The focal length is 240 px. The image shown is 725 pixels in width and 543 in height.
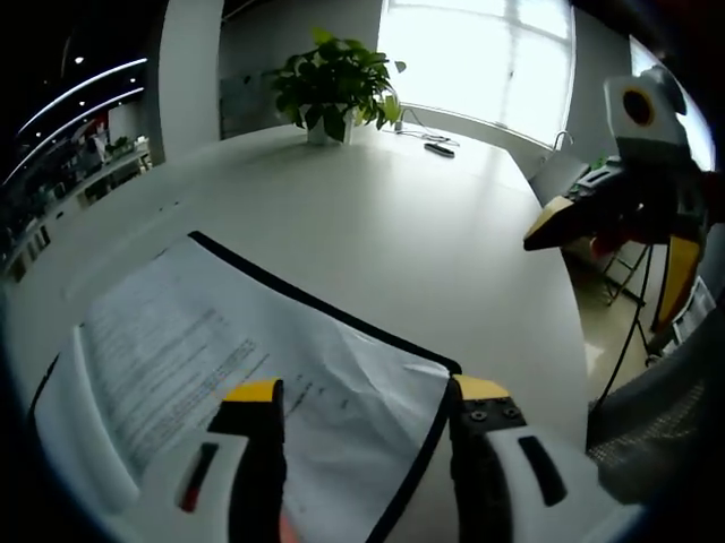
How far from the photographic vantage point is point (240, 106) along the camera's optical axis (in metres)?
2.216

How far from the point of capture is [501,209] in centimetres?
36.1

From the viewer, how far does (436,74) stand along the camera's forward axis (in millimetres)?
1498

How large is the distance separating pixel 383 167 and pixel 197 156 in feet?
2.071

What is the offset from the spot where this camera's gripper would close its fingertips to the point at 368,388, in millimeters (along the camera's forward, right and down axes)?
(2, -2, 4)

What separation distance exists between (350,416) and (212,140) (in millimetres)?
3059

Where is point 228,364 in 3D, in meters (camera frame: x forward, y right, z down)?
(0.120, -0.084, 0.057)

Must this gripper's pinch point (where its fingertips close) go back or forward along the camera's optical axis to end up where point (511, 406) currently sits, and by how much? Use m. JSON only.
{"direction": "back", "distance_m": 0.047}

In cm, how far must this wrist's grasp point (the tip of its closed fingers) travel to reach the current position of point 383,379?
0.9

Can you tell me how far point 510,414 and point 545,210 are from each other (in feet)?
0.414

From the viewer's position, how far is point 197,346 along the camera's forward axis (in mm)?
125

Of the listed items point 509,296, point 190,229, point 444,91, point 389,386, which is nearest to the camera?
point 389,386

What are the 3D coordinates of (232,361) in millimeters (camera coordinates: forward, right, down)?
(123, -81, 55)

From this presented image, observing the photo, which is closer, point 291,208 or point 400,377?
point 400,377

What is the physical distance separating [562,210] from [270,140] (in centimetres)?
83.2

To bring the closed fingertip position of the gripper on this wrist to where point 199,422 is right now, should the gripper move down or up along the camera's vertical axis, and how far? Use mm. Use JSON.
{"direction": "down", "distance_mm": 25}

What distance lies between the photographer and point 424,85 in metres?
1.609

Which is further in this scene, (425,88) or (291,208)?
(425,88)

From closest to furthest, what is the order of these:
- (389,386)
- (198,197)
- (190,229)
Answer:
1. (389,386)
2. (190,229)
3. (198,197)

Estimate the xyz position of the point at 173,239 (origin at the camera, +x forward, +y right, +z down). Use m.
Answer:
(0.227, -0.241, -0.040)

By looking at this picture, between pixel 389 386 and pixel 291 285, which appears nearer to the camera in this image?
pixel 389 386

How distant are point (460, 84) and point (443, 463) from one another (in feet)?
7.686

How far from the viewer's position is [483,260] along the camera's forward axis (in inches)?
9.38

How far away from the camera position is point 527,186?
1.795 ft

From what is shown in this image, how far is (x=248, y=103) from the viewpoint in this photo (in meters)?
2.171

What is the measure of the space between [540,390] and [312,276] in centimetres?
20.8

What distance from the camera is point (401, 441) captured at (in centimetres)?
9.6
